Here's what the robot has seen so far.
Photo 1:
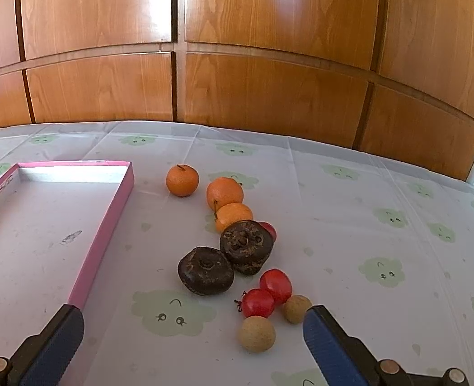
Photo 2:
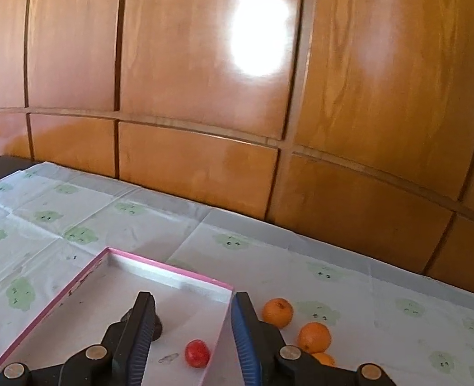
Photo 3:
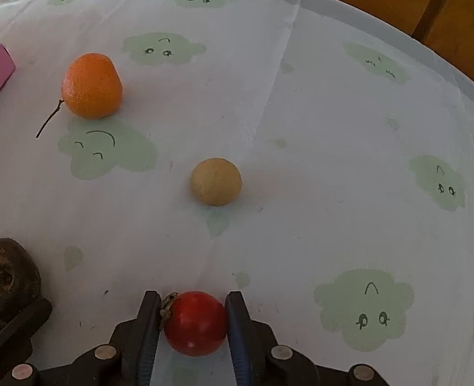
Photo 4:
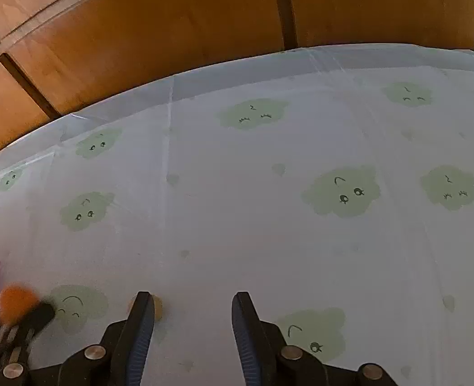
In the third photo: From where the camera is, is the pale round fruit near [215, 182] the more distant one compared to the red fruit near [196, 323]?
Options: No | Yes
Yes

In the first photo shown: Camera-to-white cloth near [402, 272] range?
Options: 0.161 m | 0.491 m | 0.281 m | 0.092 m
0.281 m

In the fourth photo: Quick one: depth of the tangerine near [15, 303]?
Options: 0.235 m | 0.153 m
0.153 m

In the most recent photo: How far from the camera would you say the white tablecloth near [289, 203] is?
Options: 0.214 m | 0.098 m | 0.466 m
0.214 m

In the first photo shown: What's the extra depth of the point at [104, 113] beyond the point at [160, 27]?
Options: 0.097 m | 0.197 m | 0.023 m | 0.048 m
0.097 m

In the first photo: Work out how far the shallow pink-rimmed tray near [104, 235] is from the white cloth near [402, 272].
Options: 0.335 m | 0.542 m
0.335 m

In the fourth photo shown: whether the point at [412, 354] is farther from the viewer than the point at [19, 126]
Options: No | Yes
No

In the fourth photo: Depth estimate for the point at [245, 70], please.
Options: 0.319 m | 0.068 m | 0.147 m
0.319 m

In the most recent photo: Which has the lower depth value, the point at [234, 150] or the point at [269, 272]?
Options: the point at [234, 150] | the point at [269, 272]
the point at [269, 272]

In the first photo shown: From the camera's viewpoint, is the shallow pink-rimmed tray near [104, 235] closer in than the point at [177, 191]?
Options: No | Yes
Yes

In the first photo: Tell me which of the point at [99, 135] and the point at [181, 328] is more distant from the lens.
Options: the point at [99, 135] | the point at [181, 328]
the point at [99, 135]

